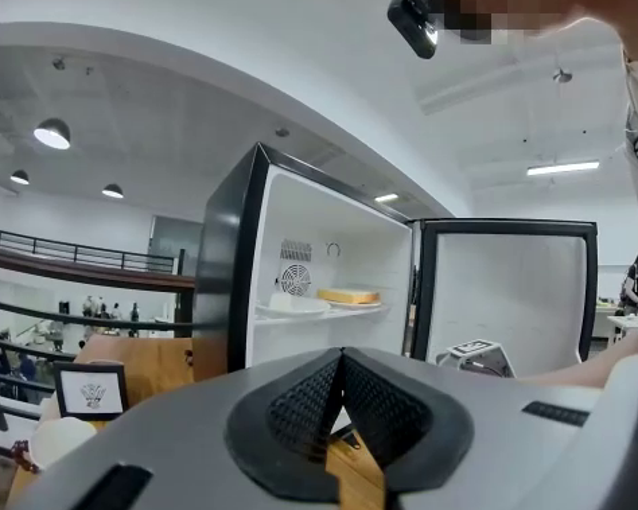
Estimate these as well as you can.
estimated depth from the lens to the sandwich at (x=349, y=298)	0.409 m.
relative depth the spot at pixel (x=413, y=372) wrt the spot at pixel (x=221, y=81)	-0.896 m.
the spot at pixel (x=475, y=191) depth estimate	3.725 m.
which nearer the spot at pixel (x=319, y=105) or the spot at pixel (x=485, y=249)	The spot at pixel (x=485, y=249).
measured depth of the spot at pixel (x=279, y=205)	0.352 m.
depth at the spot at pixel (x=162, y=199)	4.029 m.
